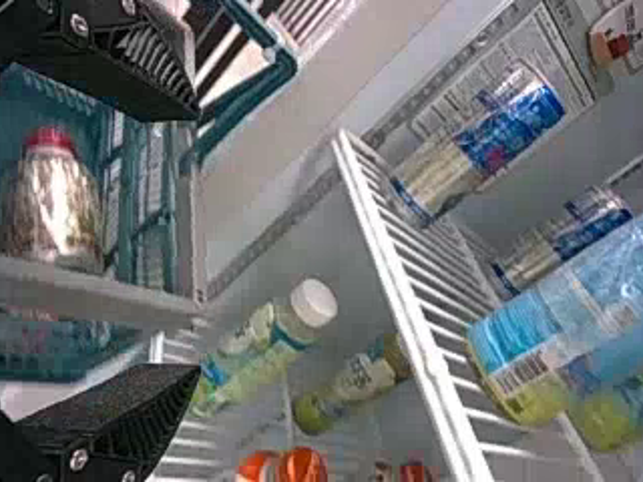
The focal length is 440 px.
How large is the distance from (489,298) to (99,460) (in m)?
0.330

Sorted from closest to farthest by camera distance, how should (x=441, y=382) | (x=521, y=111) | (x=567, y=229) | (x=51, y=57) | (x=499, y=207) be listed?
(x=51, y=57), (x=441, y=382), (x=521, y=111), (x=567, y=229), (x=499, y=207)

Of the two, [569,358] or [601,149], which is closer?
[569,358]

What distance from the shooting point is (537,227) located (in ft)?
1.312

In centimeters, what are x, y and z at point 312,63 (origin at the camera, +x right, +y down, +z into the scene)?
(-0.7, -14.2, 34.8)

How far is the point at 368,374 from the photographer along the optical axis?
46.9cm

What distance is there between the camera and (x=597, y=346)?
0.202 metres

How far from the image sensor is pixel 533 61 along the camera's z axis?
1.203 feet

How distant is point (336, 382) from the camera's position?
0.498 m

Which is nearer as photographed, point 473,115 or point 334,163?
point 473,115

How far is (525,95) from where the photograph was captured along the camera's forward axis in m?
0.280

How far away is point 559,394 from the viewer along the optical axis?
0.214 metres

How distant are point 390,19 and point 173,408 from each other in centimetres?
31.0

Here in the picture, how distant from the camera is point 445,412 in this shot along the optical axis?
0.191 m

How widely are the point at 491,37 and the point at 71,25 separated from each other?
0.326m

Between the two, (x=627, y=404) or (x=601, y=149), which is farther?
(x=601, y=149)

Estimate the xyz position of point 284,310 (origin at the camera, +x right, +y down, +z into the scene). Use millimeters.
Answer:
(-31, 59, 377)

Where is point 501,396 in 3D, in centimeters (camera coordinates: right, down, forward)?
(9.5, 8.3, 22.4)

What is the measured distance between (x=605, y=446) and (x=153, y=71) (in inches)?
14.19

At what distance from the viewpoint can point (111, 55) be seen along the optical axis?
0.134 meters

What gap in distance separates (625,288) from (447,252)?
0.187m

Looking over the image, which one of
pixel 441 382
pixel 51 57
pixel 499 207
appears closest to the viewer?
pixel 51 57

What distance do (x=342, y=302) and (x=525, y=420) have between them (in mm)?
307
